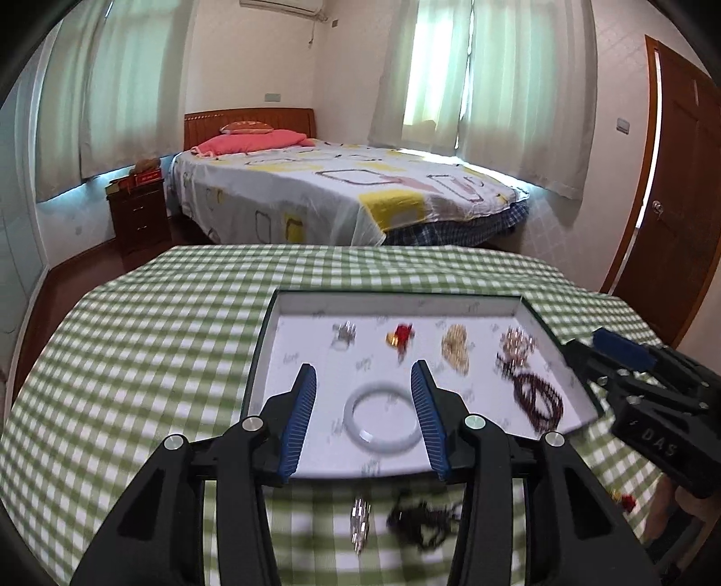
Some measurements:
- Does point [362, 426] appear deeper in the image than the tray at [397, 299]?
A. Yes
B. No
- B
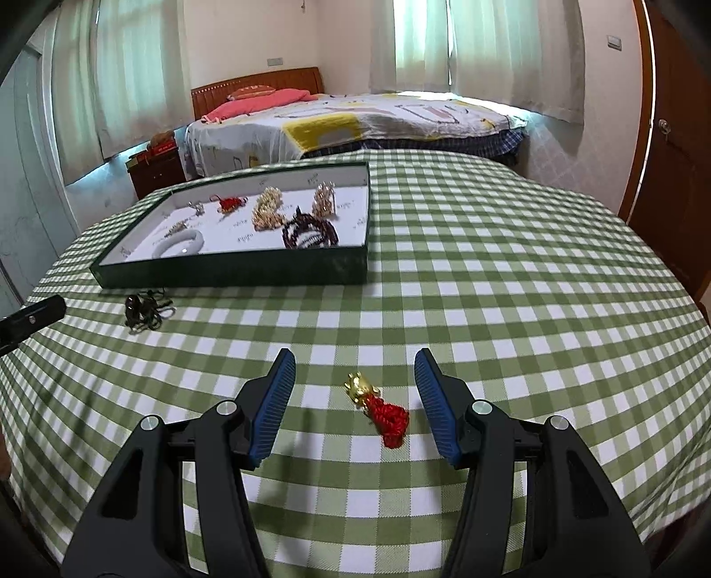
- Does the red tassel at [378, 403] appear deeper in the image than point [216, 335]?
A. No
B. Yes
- A
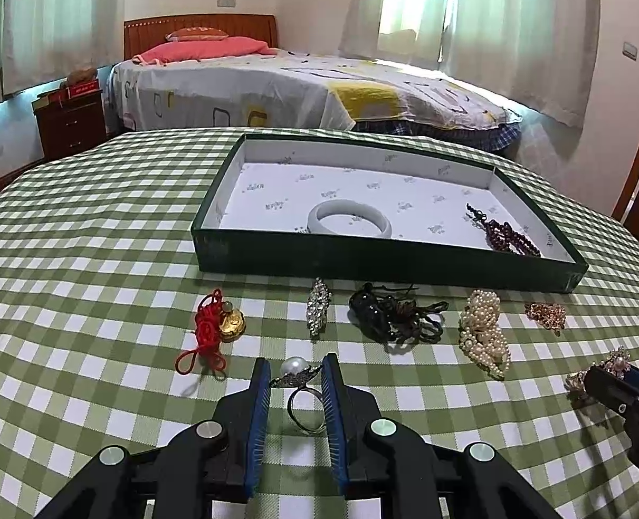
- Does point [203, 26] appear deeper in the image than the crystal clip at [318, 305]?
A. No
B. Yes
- B
